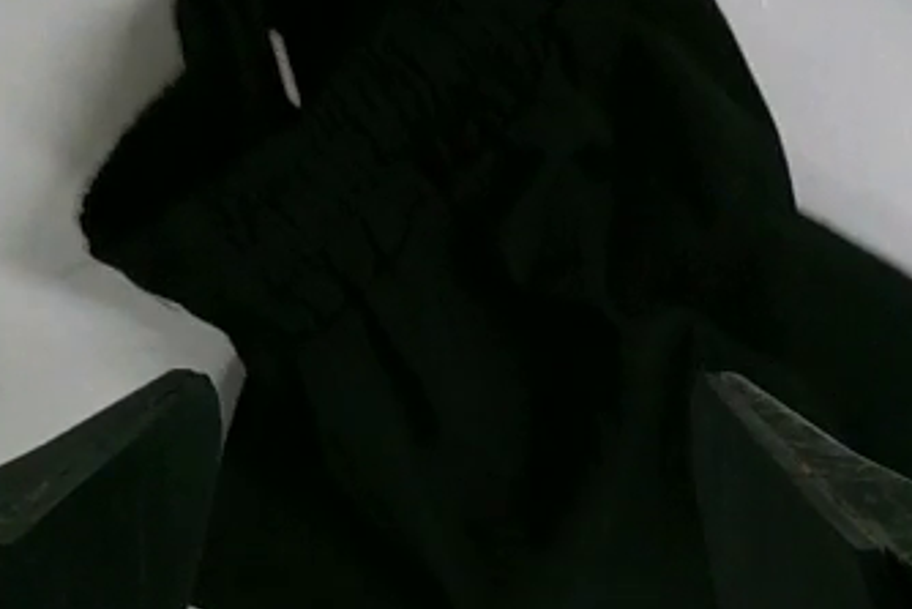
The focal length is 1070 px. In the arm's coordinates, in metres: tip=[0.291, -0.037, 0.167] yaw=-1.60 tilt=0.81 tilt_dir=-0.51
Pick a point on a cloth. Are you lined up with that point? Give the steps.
Cloth: at (476, 266)
Spot straight below the gripper: (256, 261)
Error right in the picture ≈ 0.061 m
Error up in the picture ≈ -0.008 m
Picture right, in the arm's axes = (cos(yaw), sin(yaw)) = (cos(-1.60), sin(-1.60)) = (-0.029, -1.000)
Picture up, in the arm's axes = (-sin(yaw), cos(yaw)) = (1.000, -0.029)
Move = error right × picture right + error up × picture up = 0.061 × (-0.029, -1.000) + (-0.008) × (1.000, -0.029) = (-0.010, -0.061) m
Goal = tip + move = (0.291, -0.037) + (-0.010, -0.061) = (0.281, -0.098) m
Distance to move = √((-0.010)² + (-0.061)²) = 0.062 m
Lined up (within 0.02 m)? 0.062 ≥ 0.02, so no
